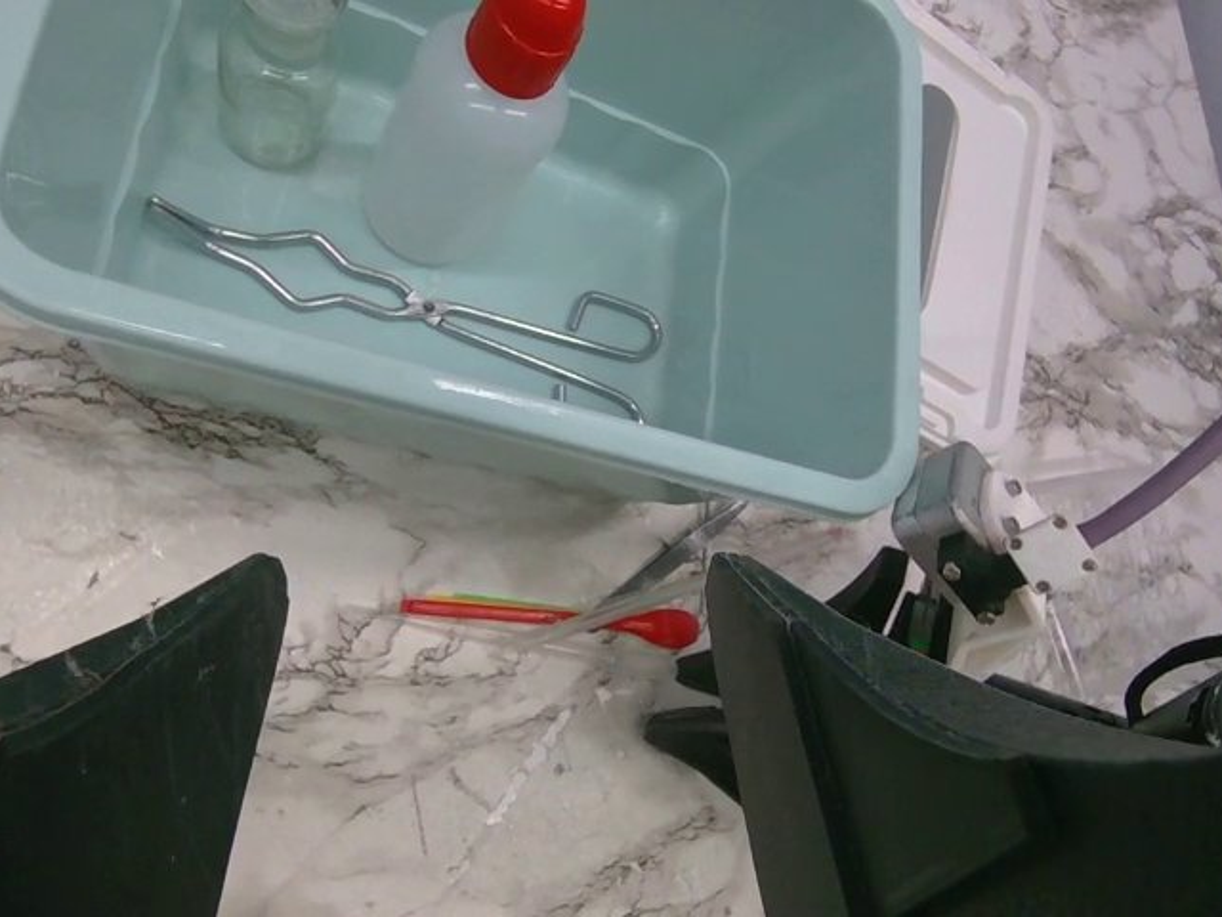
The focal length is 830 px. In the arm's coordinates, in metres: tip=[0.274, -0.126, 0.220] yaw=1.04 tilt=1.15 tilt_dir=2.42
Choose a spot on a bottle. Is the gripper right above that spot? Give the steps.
Bottle: pixel (480, 113)
Going straight down, the gripper lands at: (317, 628)
Offset right in the image ≈ 0.026 m
Offset up in the image ≈ 0.167 m
Image right, in the arm's axes = (cos(yaw), sin(yaw)) = (cos(1.04), sin(1.04)) = (0.506, 0.862)
Image up, in the arm's axes = (-sin(yaw), cos(yaw)) = (-0.862, 0.506)
Move = offset right × image right + offset up × image up = 0.026 × (0.506, 0.862) + 0.167 × (-0.862, 0.506) = (-0.131, 0.107) m
Target = tip + move = (0.274, -0.126) + (-0.131, 0.107) = (0.143, -0.019) m
Length of the move = √((-0.131)² + 0.107²) = 0.169 m
Lined up (within 0.02 m)? 0.169 ≥ 0.02, so no
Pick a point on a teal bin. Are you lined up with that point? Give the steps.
Teal bin: pixel (720, 201)
Going straight down, the gripper lands at: (317, 628)
Offset right in the image ≈ 0.172 m
Offset up in the image ≈ 0.205 m
Image right, in the arm's axes = (cos(yaw), sin(yaw)) = (cos(1.04), sin(1.04)) = (0.506, 0.862)
Image up, in the arm's axes = (-sin(yaw), cos(yaw)) = (-0.862, 0.506)
Move = offset right × image right + offset up × image up = 0.172 × (0.506, 0.862) + 0.205 × (-0.862, 0.506) = (-0.090, 0.252) m
Target = tip + move = (0.274, -0.126) + (-0.090, 0.252) = (0.184, 0.126) m
Length of the move = √((-0.090)² + 0.252²) = 0.268 m
Lined up (within 0.02 m)? 0.268 ≥ 0.02, so no
